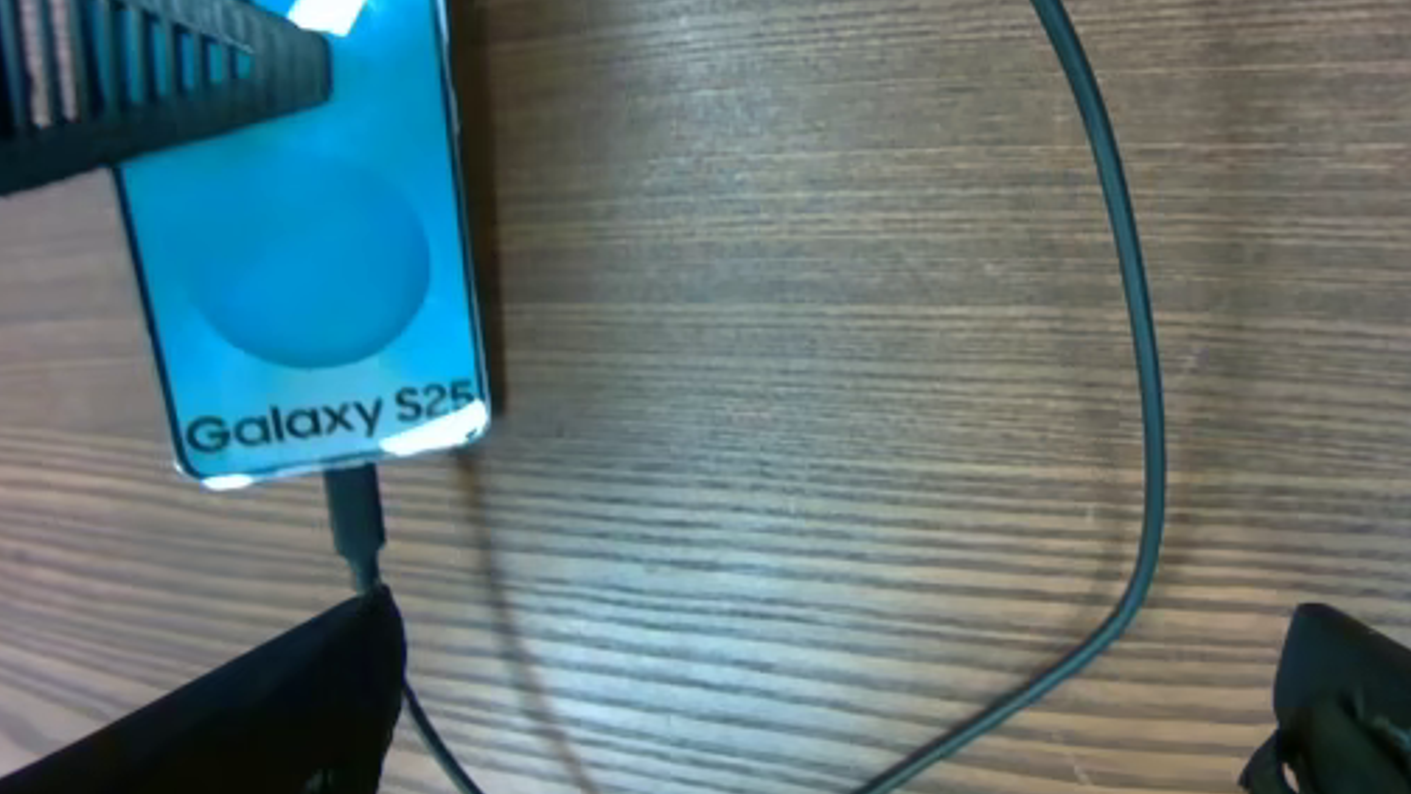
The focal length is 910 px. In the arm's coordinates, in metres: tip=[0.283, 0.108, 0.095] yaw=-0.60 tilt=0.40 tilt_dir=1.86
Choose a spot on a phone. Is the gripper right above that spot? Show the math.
Phone: pixel (298, 234)
Where the gripper would land: (998, 389)
Error right in the picture ≈ -0.152 m
Error up in the picture ≈ 0.031 m
Picture right, in the arm's axes = (cos(yaw), sin(yaw)) = (cos(-0.60), sin(-0.60)) = (0.825, -0.565)
Picture up, in the arm's axes = (-sin(yaw), cos(yaw)) = (0.565, 0.825)
Move = error right × picture right + error up × picture up = -0.152 × (0.825, -0.565) + 0.031 × (0.565, 0.825) = (-0.108, 0.111) m
Goal = tip + move = (0.283, 0.108) + (-0.108, 0.111) = (0.175, 0.219) m
Length of the move = √((-0.108)² + 0.111²) = 0.155 m
Lined up (within 0.02 m)? 0.155 ≥ 0.02, so no
